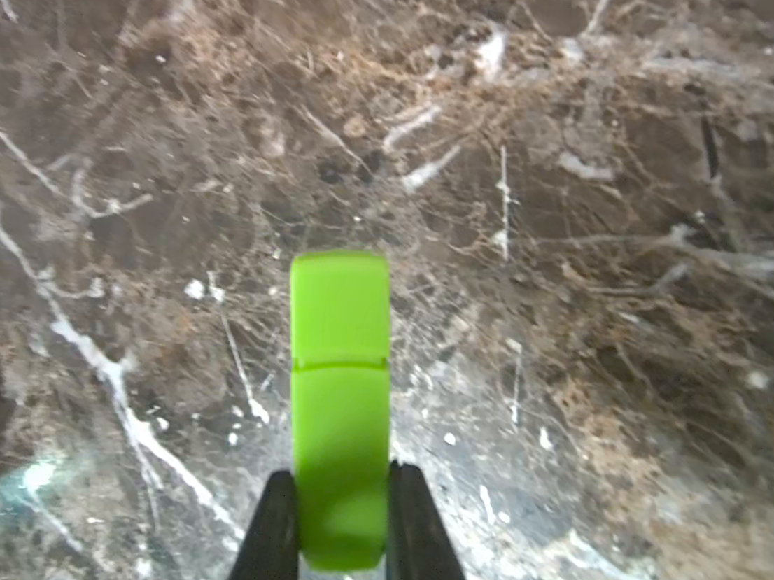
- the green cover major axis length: 5.8cm
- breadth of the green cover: 1.8cm
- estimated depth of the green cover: 8.4cm
